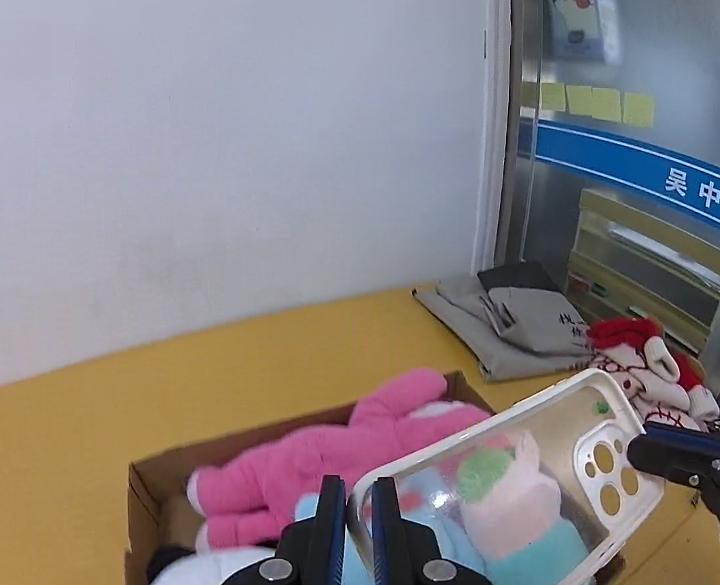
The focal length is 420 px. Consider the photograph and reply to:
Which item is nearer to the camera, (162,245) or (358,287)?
(162,245)

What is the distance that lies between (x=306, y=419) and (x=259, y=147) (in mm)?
538

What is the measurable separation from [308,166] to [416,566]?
82.1cm

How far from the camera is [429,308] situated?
2.934 feet

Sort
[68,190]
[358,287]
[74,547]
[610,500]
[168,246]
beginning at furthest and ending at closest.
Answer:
[358,287], [168,246], [68,190], [74,547], [610,500]

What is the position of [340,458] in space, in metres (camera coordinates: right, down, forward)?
(-0.020, 0.171, 0.412)

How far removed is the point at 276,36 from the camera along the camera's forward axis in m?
0.688

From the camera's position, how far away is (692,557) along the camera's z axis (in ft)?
1.122

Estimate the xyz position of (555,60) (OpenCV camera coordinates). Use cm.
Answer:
(47.3, -60.3, 85.0)

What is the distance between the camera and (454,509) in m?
0.125

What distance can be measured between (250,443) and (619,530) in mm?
404

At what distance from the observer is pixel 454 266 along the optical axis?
1.083 m

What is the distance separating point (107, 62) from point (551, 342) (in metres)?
0.968

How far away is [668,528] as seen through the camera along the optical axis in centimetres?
38.8

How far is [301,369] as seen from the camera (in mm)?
717

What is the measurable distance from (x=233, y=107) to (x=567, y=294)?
87.9 centimetres

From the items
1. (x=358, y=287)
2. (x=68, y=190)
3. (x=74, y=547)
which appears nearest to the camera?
(x=74, y=547)

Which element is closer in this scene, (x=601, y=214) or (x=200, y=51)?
(x=200, y=51)

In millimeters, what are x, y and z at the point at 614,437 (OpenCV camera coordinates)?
(119, 61, 161)

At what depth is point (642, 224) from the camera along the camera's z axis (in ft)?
2.461

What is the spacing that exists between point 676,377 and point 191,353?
0.891 meters

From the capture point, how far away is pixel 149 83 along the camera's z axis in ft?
2.049
